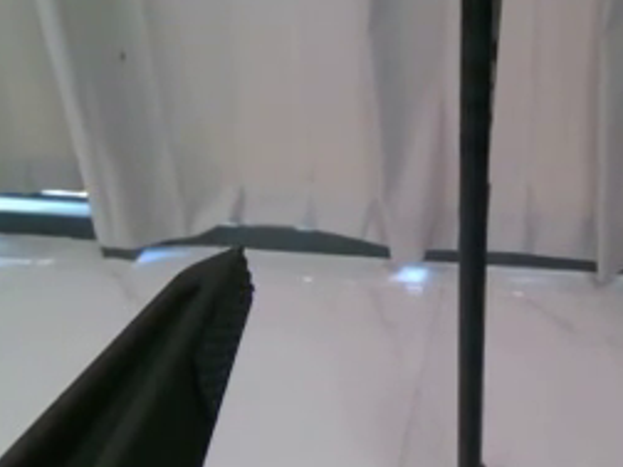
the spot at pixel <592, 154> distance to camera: 145 cm.
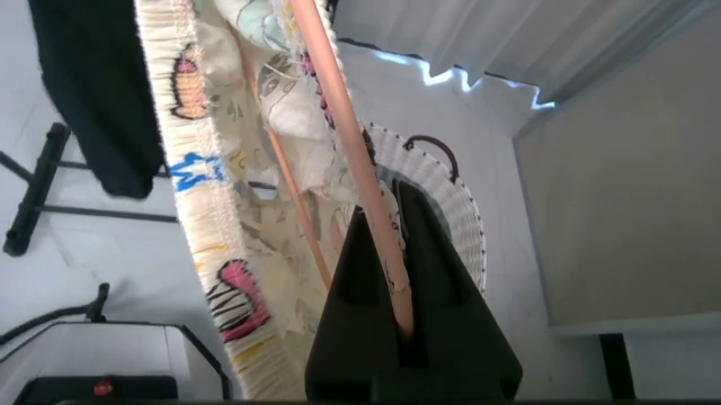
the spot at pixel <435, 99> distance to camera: 153 cm.
